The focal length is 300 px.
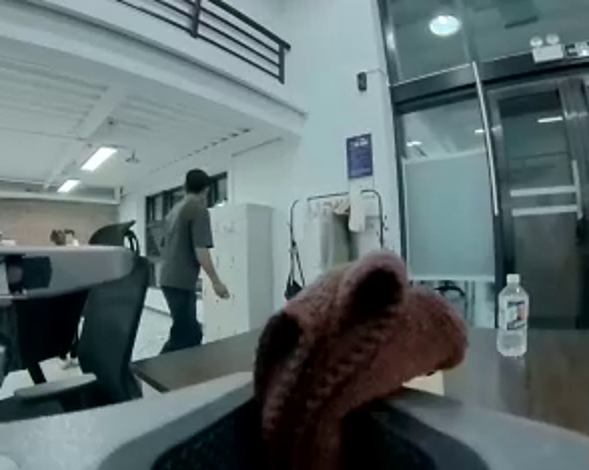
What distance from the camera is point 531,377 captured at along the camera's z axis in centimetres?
49.0

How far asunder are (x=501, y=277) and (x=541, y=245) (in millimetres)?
458

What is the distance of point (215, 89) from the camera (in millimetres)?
2513

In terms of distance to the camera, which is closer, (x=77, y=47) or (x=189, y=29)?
(x=77, y=47)

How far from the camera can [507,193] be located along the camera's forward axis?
2.387m

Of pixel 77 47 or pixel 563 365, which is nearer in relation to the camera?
pixel 563 365

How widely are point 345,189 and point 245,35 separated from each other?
2115mm

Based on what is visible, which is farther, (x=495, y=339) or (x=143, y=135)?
(x=143, y=135)

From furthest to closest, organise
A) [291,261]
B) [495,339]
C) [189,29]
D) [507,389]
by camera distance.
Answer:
[291,261], [189,29], [495,339], [507,389]

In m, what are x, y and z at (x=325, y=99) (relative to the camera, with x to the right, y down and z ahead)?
(0.351, -1.553, 3.240)

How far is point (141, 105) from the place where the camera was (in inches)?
117.17

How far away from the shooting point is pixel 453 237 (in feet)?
8.919

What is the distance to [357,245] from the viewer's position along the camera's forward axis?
2925mm

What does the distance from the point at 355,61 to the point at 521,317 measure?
10.527 ft

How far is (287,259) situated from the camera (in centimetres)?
350.4

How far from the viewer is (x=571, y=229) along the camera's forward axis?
203.5 centimetres

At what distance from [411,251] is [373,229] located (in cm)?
54.2

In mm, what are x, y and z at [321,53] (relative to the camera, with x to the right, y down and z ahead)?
(319, -2191, 3272)

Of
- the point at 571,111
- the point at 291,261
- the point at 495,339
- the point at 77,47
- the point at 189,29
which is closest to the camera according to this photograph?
the point at 495,339

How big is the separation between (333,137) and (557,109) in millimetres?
2238

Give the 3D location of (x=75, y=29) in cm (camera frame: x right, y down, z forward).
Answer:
(-152.2, -140.3, 156.0)

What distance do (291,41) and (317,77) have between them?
794 millimetres

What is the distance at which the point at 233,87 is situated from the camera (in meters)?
2.666
